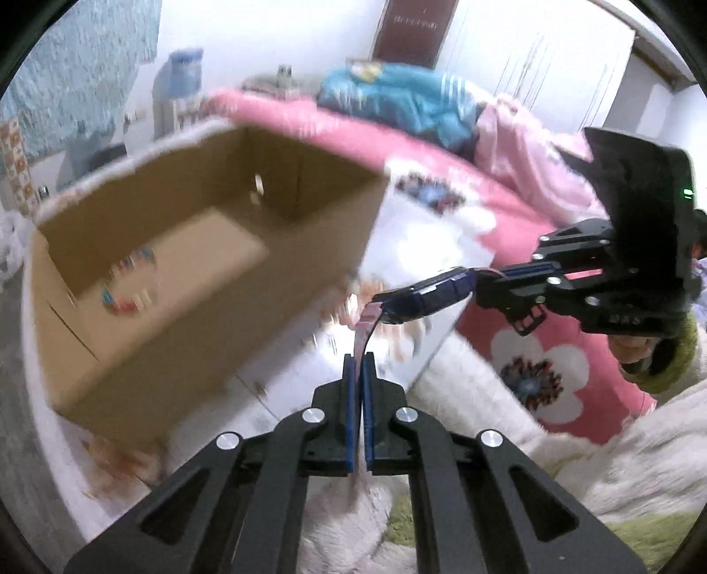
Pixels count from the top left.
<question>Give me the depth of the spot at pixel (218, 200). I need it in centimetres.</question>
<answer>roughly 32.8 centimetres</answer>
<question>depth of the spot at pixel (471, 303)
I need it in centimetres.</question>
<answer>roughly 40.1 centimetres</answer>
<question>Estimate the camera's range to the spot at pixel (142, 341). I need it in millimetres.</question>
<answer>roughly 99 millimetres</answer>
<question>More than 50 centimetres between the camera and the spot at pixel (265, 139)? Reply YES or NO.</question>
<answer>NO</answer>
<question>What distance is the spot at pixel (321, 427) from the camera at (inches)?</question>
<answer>roughly 2.9 inches</answer>
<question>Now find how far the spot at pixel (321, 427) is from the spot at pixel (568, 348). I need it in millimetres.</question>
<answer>roughly 437 millimetres</answer>
